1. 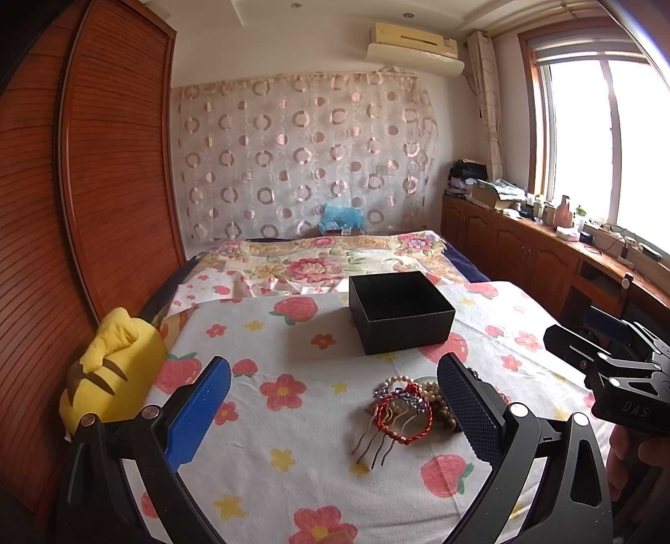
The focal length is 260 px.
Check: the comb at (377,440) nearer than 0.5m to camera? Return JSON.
{"answer": true}
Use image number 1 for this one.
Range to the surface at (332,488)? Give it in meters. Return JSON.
{"answer_m": 0.176}
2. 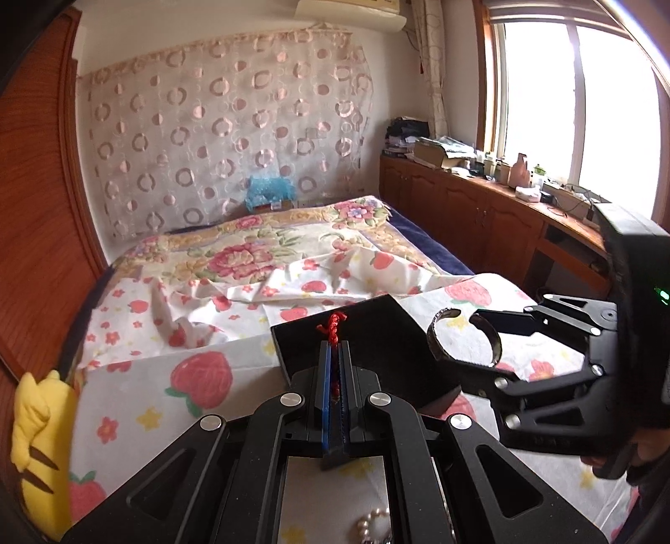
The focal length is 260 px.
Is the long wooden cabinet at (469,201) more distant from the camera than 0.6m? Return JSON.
{"answer": true}
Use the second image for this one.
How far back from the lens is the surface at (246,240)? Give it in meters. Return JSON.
{"answer_m": 1.105}
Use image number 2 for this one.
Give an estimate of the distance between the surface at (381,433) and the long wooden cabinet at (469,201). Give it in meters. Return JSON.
{"answer_m": 1.578}
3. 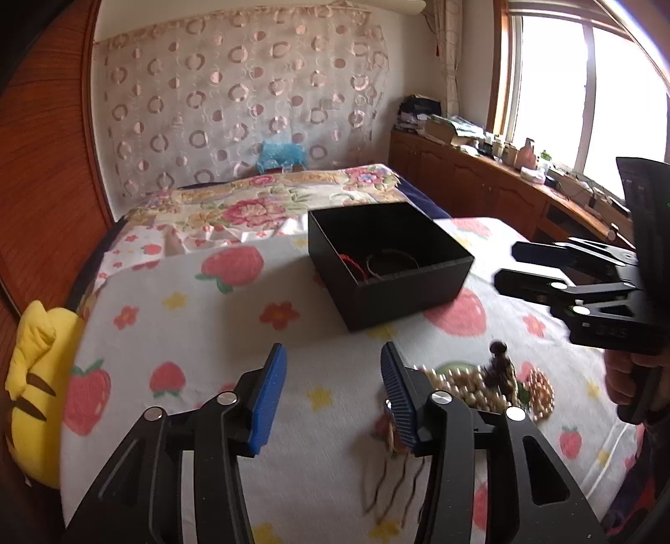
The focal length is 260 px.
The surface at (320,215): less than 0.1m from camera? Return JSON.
{"answer": false}
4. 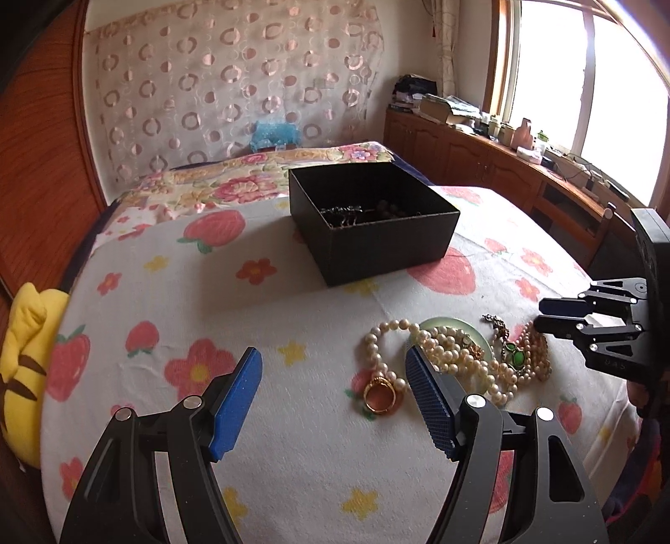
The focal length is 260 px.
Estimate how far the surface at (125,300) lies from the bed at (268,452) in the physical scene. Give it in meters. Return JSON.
{"answer_m": 0.192}
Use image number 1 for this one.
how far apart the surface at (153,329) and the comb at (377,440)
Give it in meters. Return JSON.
{"answer_m": 0.619}
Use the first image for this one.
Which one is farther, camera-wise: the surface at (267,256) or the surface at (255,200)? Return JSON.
{"answer": "surface at (255,200)"}
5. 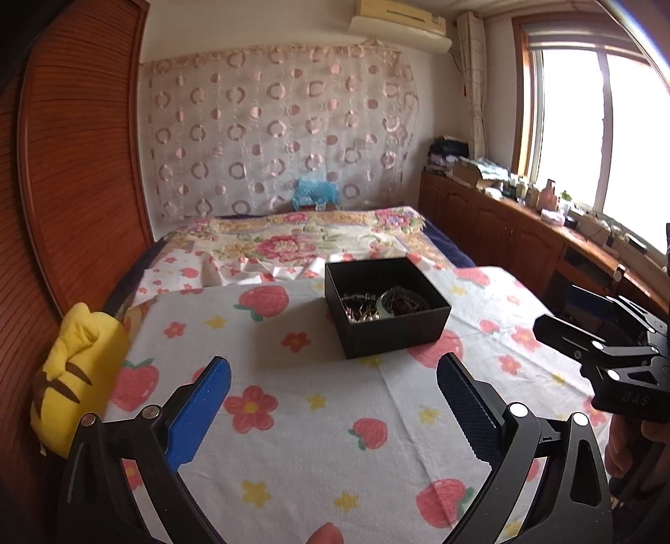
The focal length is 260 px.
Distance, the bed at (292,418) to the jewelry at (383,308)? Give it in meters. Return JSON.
{"answer_m": 0.181}
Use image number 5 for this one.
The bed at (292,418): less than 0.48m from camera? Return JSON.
{"answer": true}
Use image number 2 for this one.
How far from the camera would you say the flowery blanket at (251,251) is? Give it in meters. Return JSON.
{"answer_m": 1.033}
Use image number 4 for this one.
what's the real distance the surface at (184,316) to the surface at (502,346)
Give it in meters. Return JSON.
{"answer_m": 0.256}
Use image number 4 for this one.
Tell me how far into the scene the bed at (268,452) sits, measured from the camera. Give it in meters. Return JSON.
{"answer_m": 0.119}
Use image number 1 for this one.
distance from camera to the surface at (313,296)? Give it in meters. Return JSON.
{"answer_m": 0.471}
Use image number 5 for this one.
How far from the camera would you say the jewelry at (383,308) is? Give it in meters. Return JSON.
{"answer_m": 0.331}
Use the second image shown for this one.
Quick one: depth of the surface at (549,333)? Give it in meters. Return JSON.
{"answer_m": 0.137}
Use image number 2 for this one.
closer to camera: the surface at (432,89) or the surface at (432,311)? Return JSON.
{"answer": "surface at (432,311)"}
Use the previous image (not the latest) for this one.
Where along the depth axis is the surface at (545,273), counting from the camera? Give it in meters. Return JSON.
{"answer_m": 0.242}
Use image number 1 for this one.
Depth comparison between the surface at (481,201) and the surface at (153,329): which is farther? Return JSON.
{"answer": "surface at (481,201)"}
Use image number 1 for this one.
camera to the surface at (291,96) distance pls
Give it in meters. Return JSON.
{"answer_m": 1.654}
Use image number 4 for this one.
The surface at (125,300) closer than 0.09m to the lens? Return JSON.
{"answer": false}
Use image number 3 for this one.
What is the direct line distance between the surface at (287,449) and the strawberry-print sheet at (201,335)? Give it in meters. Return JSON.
{"answer_m": 0.125}
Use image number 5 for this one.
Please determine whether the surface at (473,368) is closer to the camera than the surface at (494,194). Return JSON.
{"answer": true}
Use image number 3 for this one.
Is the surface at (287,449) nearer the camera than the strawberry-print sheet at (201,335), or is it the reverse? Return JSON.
{"answer": "surface at (287,449)"}
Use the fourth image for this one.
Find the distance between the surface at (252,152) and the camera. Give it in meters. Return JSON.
{"answer_m": 1.713}
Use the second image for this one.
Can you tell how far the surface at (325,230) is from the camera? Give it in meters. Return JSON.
{"answer_m": 1.172}
